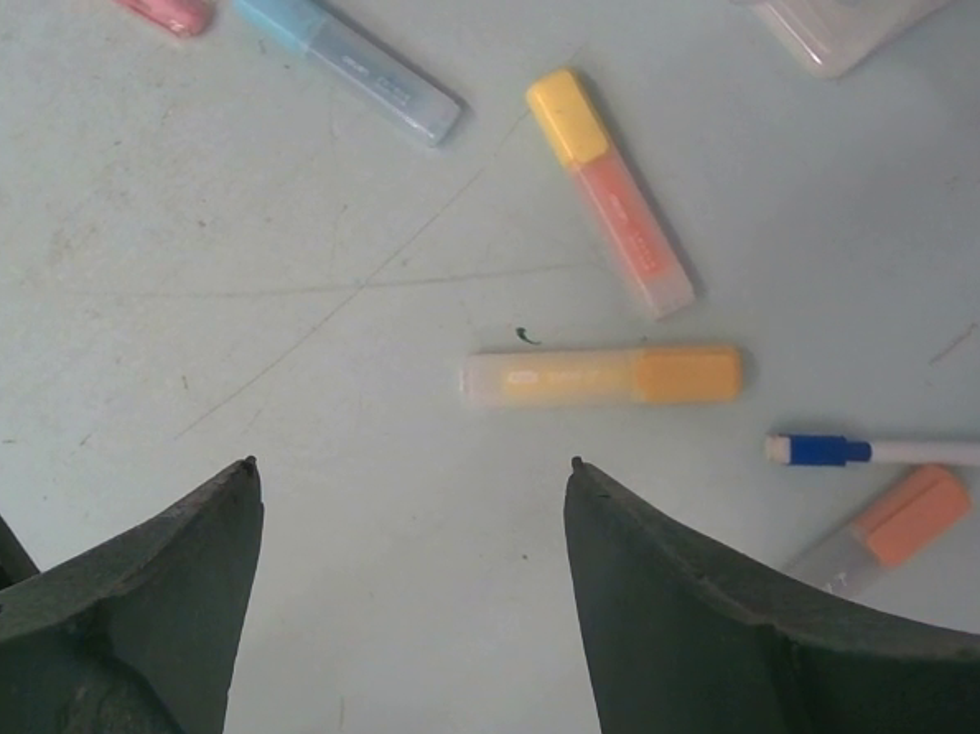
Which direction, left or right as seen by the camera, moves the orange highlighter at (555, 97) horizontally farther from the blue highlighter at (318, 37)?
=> right
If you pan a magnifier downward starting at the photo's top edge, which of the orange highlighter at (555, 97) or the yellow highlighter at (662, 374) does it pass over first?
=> the orange highlighter
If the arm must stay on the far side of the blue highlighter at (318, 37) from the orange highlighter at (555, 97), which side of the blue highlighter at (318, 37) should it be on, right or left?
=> left
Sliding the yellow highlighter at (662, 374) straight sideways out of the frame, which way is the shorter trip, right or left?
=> right
